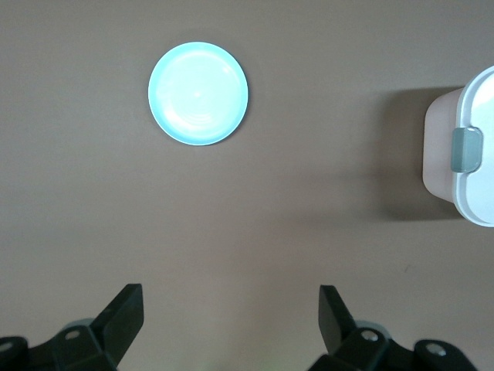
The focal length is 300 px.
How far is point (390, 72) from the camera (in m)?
0.56
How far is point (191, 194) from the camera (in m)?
0.60
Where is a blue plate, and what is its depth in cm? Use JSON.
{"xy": [198, 94], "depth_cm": 56.1}
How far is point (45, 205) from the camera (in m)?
0.60
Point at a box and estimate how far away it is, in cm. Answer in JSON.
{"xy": [464, 147], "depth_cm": 42.7}
